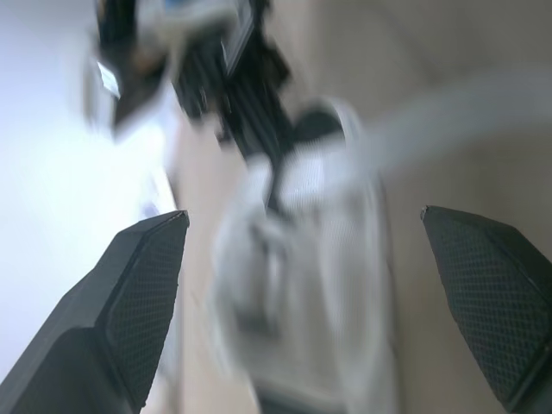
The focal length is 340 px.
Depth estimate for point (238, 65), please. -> 180 mm
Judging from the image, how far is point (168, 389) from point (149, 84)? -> 430 mm
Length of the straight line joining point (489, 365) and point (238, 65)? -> 166 mm
